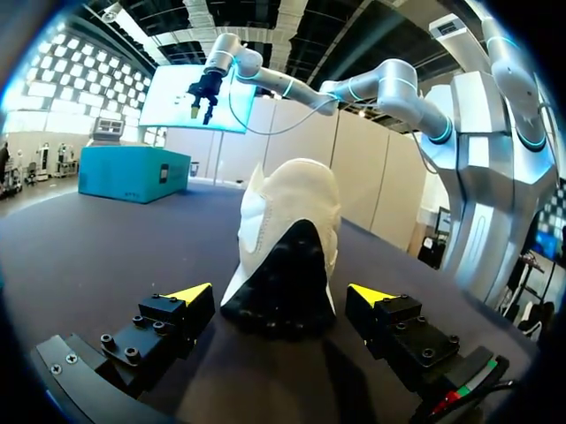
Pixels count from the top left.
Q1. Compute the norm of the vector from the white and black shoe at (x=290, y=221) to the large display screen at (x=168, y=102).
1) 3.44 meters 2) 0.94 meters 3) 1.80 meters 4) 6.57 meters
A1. 3

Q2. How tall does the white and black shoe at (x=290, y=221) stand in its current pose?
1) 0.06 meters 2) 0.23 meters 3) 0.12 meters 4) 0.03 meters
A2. 3

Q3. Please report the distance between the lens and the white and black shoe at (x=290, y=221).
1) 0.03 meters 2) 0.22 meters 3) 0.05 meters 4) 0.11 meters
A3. 4

